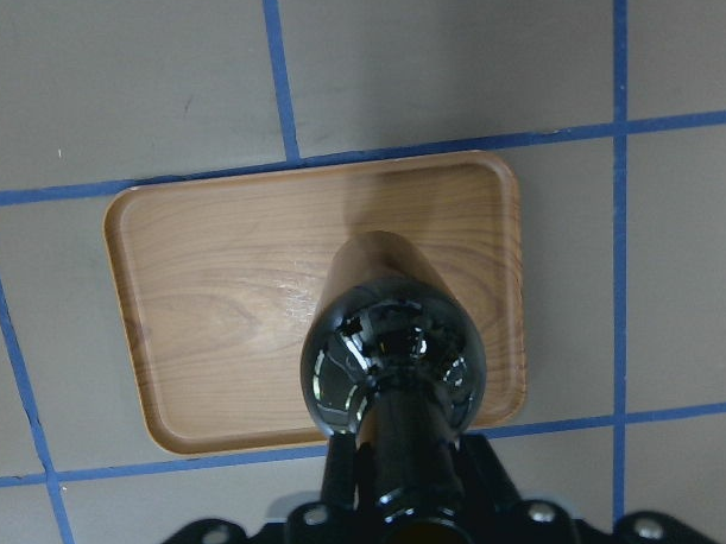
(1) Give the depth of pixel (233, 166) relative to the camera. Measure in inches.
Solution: 16.2 in
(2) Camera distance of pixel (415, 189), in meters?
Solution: 0.415 m
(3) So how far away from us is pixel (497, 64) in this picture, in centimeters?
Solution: 39.5 cm
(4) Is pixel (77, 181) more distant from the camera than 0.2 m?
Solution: yes
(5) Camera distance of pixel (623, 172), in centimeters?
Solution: 41.4 cm
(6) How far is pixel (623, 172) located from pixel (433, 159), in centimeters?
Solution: 14.4 cm
